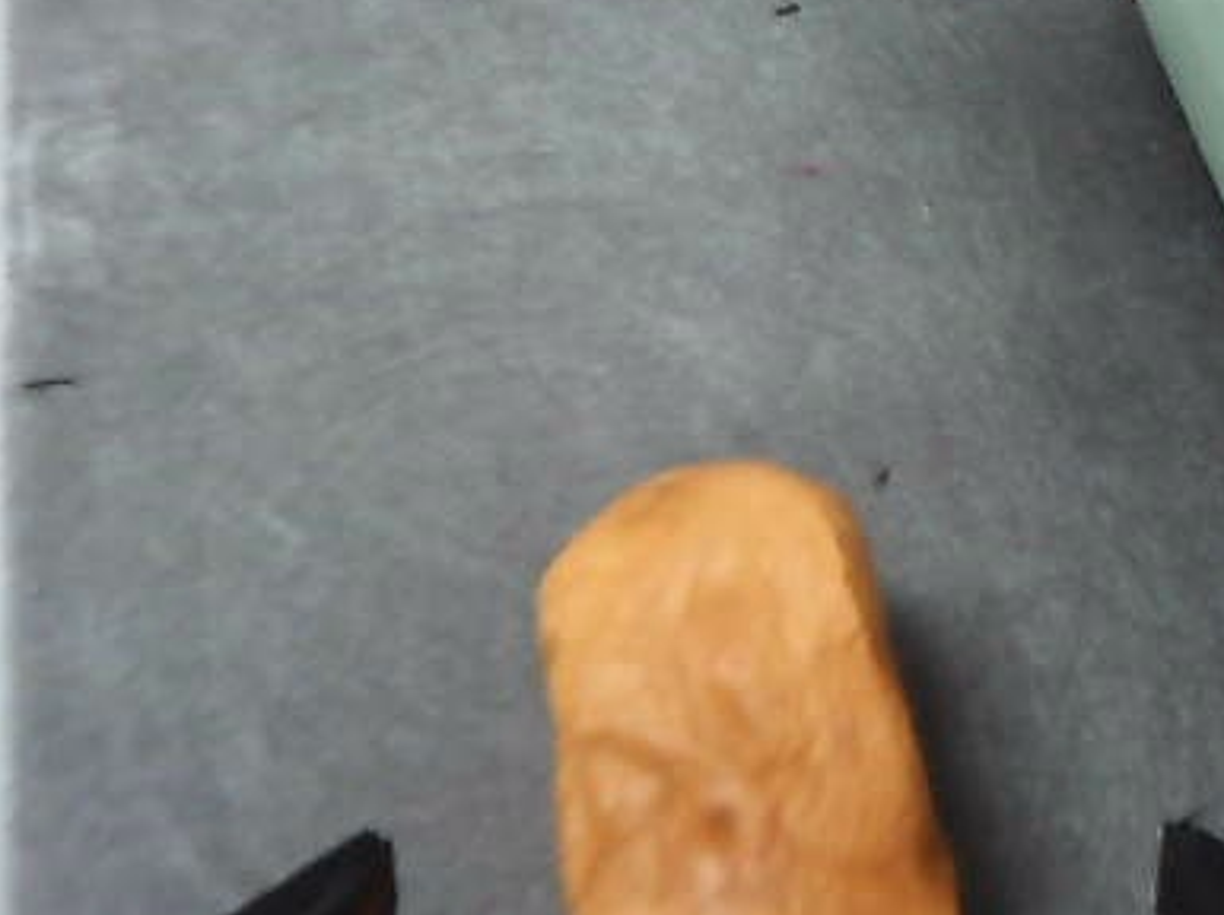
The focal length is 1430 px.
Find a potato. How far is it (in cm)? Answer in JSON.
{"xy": [755, 856], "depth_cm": 16.9}
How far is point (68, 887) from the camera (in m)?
0.209
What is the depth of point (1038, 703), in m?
0.226
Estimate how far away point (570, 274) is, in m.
0.260
